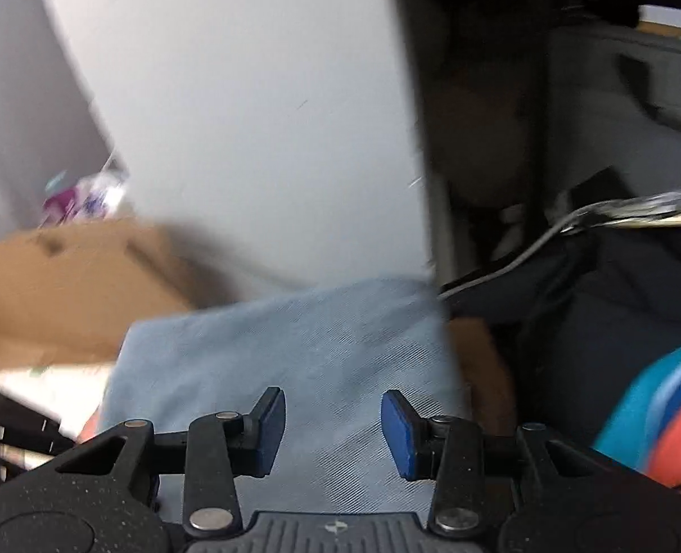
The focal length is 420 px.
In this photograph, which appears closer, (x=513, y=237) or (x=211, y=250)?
(x=211, y=250)

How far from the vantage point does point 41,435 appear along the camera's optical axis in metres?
0.21

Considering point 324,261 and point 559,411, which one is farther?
point 324,261

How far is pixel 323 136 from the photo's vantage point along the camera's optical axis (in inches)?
11.29

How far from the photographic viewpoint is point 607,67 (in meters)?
0.35

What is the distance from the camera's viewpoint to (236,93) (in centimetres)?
27.1

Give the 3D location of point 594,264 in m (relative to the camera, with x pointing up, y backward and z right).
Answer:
(0.013, -0.321, 0.223)

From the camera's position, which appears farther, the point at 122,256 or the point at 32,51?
the point at 32,51

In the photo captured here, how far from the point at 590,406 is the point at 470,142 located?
0.40 m

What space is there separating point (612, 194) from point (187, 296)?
0.46 m

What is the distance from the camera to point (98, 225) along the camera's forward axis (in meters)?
0.39

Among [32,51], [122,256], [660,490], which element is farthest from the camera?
[32,51]

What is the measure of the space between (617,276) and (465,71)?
410 millimetres

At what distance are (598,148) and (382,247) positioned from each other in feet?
0.94

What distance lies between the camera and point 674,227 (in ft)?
0.98

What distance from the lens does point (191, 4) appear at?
226 millimetres

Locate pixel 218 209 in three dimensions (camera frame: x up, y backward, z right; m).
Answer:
(0.058, -0.347, -0.105)

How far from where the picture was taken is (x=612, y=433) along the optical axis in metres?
0.14

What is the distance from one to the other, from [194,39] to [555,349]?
35.3cm

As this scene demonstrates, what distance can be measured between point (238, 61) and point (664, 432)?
30.8cm

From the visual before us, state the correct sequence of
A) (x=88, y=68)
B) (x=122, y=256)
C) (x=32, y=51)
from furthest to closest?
(x=32, y=51), (x=122, y=256), (x=88, y=68)

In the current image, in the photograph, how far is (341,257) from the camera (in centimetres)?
36.1

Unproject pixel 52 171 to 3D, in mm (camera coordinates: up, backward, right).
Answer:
(178, -550, -467)
